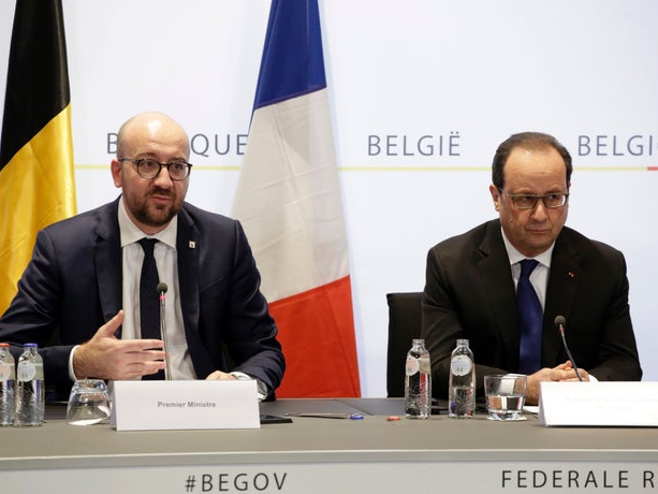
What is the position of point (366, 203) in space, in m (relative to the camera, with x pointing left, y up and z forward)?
(-0.17, 0.20, 9.24)

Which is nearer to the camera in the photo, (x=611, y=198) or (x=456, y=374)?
(x=456, y=374)

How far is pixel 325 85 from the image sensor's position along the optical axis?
29.2 feet

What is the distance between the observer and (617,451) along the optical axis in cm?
391

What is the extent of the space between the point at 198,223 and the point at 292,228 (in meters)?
1.73

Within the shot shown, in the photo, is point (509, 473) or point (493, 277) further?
point (493, 277)

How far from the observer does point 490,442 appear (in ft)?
13.5

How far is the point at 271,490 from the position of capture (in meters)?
3.75

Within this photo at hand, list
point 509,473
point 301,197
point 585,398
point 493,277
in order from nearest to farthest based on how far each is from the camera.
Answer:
point 509,473 → point 585,398 → point 493,277 → point 301,197

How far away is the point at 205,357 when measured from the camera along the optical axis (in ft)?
21.7

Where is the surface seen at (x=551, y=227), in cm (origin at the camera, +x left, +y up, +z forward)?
(-72, 6, 649)

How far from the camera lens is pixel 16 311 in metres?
6.37

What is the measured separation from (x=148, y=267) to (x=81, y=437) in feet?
7.85

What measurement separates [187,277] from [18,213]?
1919 mm

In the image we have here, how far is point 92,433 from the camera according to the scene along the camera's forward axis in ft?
14.5

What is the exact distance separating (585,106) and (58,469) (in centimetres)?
599

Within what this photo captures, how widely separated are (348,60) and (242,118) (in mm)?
565

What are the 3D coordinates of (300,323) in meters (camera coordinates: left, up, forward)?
(0.13, -0.33, 8.72)

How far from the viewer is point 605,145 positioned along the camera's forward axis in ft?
30.3

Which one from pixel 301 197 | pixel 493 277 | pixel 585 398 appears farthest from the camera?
pixel 301 197

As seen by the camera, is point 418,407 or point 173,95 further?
point 173,95

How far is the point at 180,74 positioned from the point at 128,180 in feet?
8.17

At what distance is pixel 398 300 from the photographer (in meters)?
7.25
